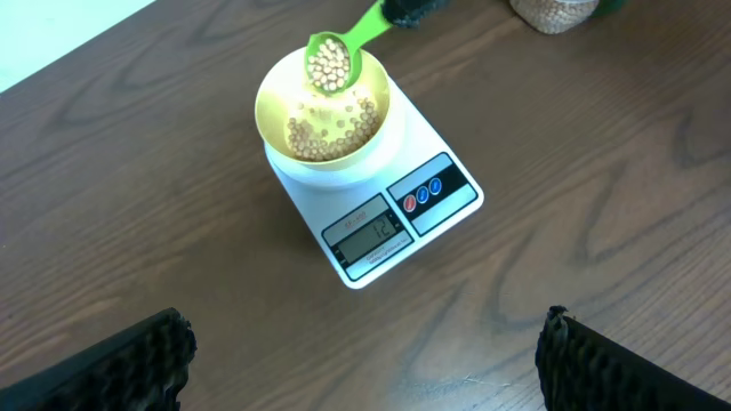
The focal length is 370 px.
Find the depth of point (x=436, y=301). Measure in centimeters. Roughly 33.0 centimeters from the viewpoint.
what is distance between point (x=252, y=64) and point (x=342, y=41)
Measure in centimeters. Around 20.3 centimeters.
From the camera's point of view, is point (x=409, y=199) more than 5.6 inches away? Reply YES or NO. YES.
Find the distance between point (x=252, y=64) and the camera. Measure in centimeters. Point (x=252, y=64) sits about 44.2 centimeters away.
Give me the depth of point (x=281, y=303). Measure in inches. Estimated at 13.6 inches.
